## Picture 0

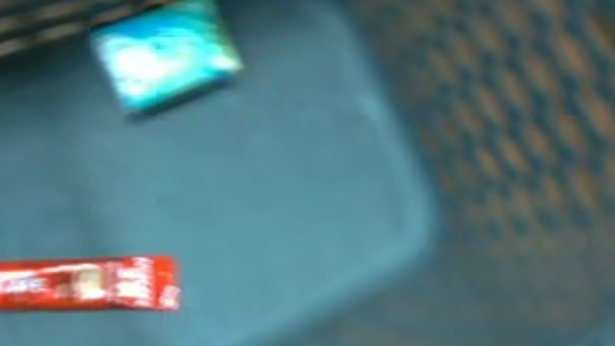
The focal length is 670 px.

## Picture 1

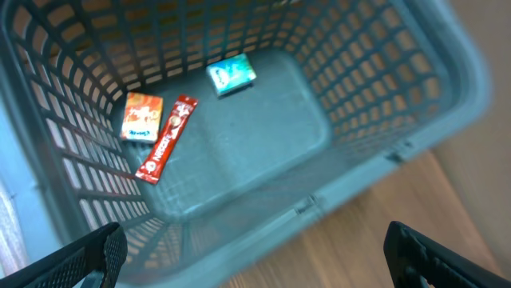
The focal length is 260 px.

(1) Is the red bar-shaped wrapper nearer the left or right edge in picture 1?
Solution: left
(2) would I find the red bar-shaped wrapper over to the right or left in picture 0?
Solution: left
